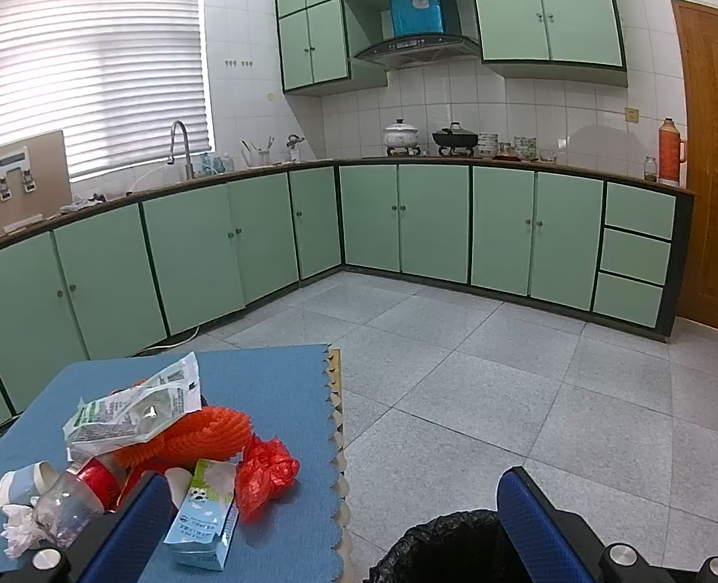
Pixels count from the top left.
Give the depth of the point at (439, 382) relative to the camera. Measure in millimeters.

1462 millimeters

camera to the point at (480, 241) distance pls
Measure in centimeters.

217.9 centimeters

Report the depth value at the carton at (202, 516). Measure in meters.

0.316 meters

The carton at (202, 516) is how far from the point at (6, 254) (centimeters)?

152.8 centimeters

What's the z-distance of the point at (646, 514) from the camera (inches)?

30.3 inches

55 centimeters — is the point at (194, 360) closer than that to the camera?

yep

